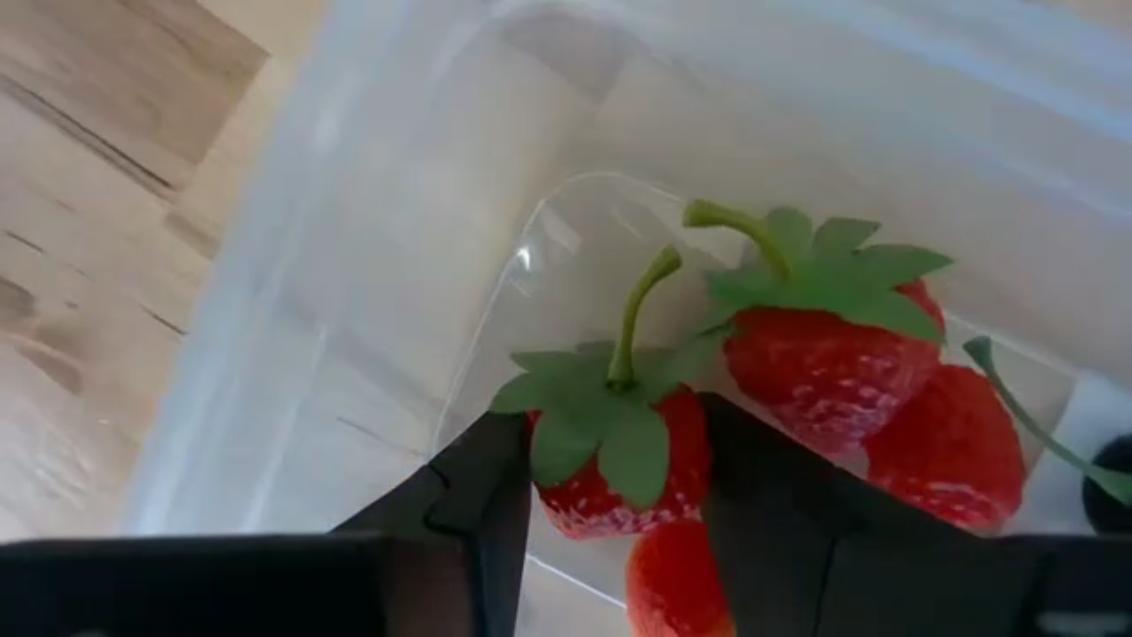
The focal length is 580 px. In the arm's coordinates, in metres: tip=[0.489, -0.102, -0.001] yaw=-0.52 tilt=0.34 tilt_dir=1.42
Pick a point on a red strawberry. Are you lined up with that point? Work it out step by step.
Red strawberry: pixel (618, 469)
Where the gripper would land: (623, 424)
Gap right in the image ≈ 0.000 m
Gap up in the image ≈ -0.002 m
Image right, in the arm's axes = (cos(yaw), sin(yaw)) = (cos(-0.52), sin(-0.52)) = (0.868, -0.497)
Image up, in the arm's axes = (-sin(yaw), cos(yaw)) = (0.497, 0.868)
Move = gap right × image right + gap up × image up = 0.000 × (0.868, -0.497) + (-0.002) × (0.497, 0.868) = (-0.001, -0.002) m
New position = tip + move = (0.489, -0.102) + (-0.001, -0.002) = (0.488, -0.104) m
Length of the move = √((-0.001)² + (-0.002)²) = 0.002 m
Lined up (within 0.02 m)? 0.002 < 0.02, so yes
